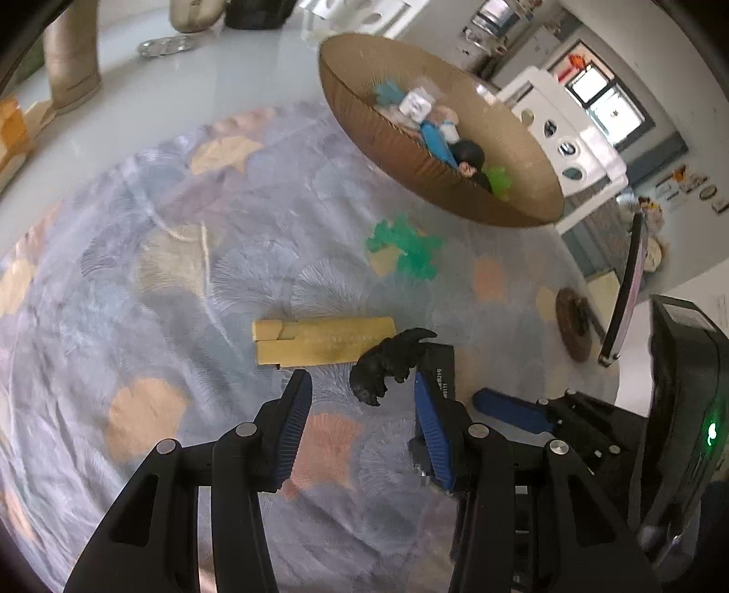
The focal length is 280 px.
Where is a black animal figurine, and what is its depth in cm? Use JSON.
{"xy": [393, 357], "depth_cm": 13.1}
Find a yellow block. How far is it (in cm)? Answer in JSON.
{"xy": [320, 340], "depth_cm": 13.9}
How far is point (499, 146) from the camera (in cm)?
27.2
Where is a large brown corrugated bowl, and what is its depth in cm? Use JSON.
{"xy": [537, 188], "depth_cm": 23.6}
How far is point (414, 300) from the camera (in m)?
0.183
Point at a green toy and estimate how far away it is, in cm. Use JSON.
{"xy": [413, 262], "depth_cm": 17.7}
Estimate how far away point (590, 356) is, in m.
0.269
